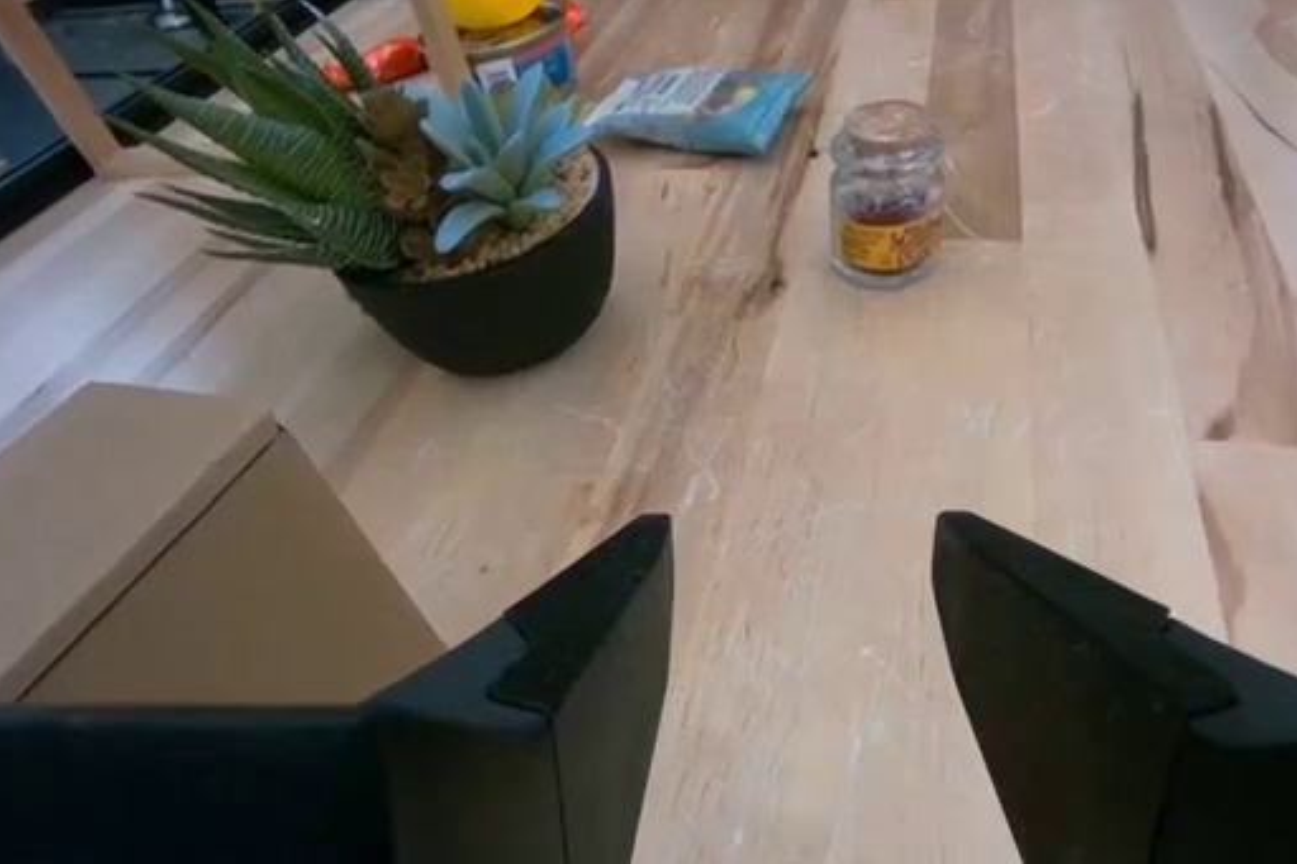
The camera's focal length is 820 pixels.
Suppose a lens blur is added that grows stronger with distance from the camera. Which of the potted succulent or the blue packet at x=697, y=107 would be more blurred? The blue packet
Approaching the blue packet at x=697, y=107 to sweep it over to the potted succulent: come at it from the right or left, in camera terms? Right
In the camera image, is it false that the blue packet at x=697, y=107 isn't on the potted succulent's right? Yes
